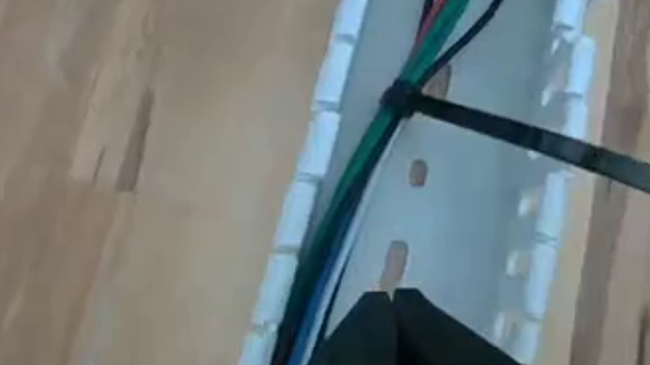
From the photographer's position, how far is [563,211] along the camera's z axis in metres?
0.16

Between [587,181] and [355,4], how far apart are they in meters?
0.08

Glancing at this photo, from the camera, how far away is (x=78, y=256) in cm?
16.1

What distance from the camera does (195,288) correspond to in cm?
16.0

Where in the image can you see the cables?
(371, 155)

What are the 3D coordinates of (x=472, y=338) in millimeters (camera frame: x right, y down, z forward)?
(20, 21, 84)

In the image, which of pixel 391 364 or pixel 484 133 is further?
pixel 484 133

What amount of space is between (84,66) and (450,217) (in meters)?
0.10

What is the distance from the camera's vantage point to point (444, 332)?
86 millimetres

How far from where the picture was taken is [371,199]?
0.17 m

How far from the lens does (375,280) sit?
159mm

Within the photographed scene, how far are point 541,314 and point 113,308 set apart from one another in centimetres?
10.7

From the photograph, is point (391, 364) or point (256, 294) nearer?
point (391, 364)

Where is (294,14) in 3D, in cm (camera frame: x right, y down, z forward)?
(-0.8, -4.6, 17.6)

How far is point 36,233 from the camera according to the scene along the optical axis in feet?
0.53

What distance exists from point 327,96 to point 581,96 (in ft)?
0.22

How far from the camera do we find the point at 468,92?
0.17m
